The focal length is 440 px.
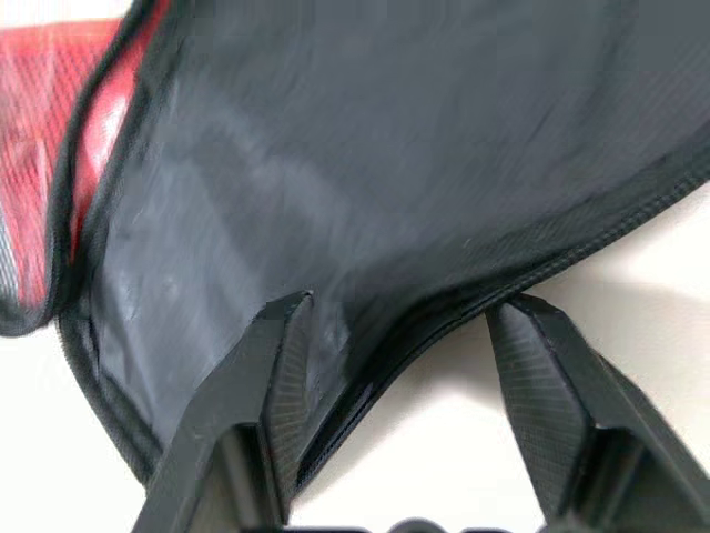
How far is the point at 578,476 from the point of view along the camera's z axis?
0.064m

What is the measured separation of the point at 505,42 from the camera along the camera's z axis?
4.11 inches

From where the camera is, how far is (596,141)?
0.304ft

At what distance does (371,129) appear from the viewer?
4.67 inches

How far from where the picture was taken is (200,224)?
143 mm

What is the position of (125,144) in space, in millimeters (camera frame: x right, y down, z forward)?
(-81, -44, 158)

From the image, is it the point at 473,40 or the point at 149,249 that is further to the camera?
the point at 149,249

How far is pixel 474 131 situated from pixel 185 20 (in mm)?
109

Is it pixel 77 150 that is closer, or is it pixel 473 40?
pixel 473 40

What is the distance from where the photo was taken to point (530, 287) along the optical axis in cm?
9.1

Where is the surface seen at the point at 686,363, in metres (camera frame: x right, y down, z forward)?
(0.072, 0.021, 0.092)

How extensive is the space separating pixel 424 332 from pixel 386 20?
0.086 meters

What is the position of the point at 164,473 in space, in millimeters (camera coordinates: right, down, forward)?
(-24, 27, 56)

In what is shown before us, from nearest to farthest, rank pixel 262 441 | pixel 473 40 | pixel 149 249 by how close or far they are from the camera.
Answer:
pixel 262 441 < pixel 473 40 < pixel 149 249

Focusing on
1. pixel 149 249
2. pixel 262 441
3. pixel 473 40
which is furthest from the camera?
pixel 149 249

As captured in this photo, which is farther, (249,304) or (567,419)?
(249,304)

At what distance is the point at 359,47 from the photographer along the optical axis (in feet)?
0.408

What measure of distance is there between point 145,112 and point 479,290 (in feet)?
0.429

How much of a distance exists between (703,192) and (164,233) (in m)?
0.150

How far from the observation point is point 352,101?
12.4 centimetres

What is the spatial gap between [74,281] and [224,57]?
0.104 m

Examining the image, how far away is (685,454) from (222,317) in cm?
11.3

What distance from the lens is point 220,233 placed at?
137mm
